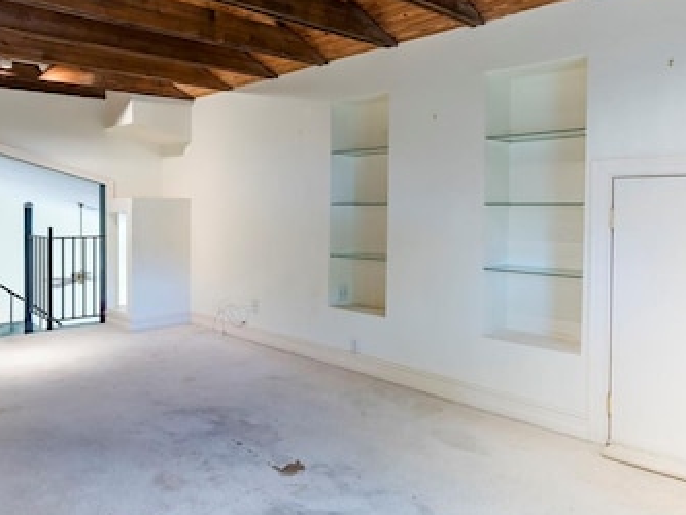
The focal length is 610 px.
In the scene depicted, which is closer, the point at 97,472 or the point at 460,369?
the point at 97,472

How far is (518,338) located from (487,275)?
0.45 m

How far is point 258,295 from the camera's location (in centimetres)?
592

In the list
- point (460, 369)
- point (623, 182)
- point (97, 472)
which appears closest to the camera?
point (97, 472)

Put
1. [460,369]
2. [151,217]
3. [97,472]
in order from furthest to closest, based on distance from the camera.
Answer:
[151,217] > [460,369] > [97,472]

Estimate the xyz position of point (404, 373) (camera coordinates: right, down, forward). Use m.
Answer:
(0.42, 0.86, 4.73)

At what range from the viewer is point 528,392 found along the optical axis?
161 inches

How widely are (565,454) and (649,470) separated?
1.26 ft

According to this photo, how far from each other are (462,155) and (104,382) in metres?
3.12

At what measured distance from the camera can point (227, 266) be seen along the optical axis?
6.23 metres

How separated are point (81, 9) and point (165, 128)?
295cm

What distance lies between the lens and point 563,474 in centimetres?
336

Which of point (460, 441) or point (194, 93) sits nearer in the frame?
point (460, 441)

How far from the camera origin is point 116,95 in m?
6.13

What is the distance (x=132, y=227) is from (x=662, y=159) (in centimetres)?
477

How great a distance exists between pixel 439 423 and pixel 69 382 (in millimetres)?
2702

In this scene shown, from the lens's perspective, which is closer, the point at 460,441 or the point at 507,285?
the point at 460,441

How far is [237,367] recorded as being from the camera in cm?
504

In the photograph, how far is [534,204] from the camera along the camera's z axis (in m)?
4.36

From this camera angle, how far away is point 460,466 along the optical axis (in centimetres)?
336

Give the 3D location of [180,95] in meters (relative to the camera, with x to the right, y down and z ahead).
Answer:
(-1.80, -1.78, 6.35)

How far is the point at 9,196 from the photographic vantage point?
32.2 feet

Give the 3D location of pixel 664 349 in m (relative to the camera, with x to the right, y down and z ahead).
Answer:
(1.66, 0.47, 3.59)
